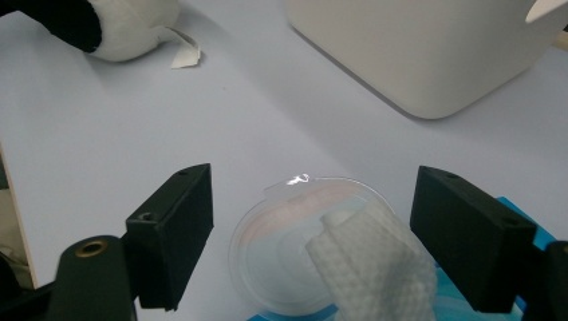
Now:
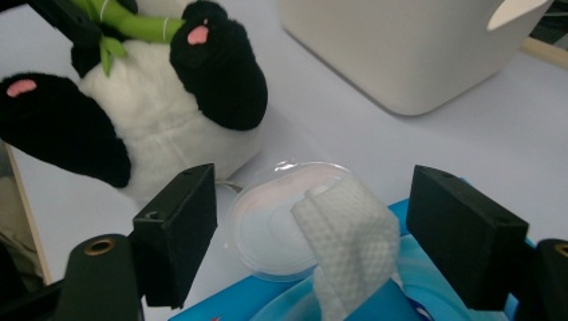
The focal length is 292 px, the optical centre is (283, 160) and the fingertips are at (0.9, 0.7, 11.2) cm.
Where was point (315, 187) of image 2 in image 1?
[333, 213]
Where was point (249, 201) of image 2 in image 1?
[256, 224]
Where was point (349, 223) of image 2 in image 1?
[378, 265]
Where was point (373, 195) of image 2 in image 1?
[402, 224]
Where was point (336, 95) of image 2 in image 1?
[348, 98]
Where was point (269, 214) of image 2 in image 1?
[279, 241]
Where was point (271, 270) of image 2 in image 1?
[282, 310]
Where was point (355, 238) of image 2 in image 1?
[385, 284]
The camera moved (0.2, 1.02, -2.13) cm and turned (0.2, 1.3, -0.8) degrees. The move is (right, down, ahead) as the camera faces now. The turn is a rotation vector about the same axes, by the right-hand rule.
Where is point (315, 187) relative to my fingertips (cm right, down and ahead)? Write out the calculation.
Same point in image 1: (333, 213)
Lens distortion: small
Corrected for the turn = (333, 213) rotated by (-0.2, -1.3, 0.8) degrees = (325, 215)
Shift in y = 215 - 187 = 28 px
Pixels from centre = 215 - 160 = 55 px
Depth = (focal length · move down - pixels from centre · move ahead) / shift = (292 · 1.02 - 55 · (-2.13)) / 28 = (297.84 - (-117.15)) / 28 = 414.99 / 28 = 14.8 cm
Right of the camera = (x - centre x) · depth / focal length = (315 - 283) · 14.8 / 292 = 1.6 cm
Down from the camera = (y - centre y) · depth / focal length = (187 - 160) · 14.8 / 292 = 1.4 cm
From the fingertips = (right, down, depth) - fingertips = (1.6, 1.4, 14.8) - (0.9, 0.7, 11.2) = (0.7, 0.7, 3.6) cm
Is that point where the fingertips would close? no
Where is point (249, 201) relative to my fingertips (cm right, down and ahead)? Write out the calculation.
Same point in image 1: (256, 224)
Lens distortion: small
Corrected for the turn = (256, 224) rotated by (-0.2, -1.3, 0.8) degrees = (248, 225)
Shift in y = 225 - 201 = 24 px
Pixels from centre = 225 - 160 = 65 px
Depth = (focal length · move down - pixels from centre · move ahead) / shift = (292 · 1.02 - 65 · (-2.13)) / 24 = (297.84 - (-138.45)) / 24 = 436.29 / 24 = 18.2 cm
Right of the camera = (x - centre x) · depth / focal length = (249 - 283) · 18.2 / 292 = -2.1 cm
Down from the camera = (y - centre y) · depth / focal length = (201 - 160) · 18.2 / 292 = 2.6 cm
From the fingertips = (right, down, depth) - fingertips = (-2.1, 2.6, 18.2) - (0.9, 0.7, 11.2) = (-3.0, 1.9, 7.0) cm
Is that point where the fingertips would close? no
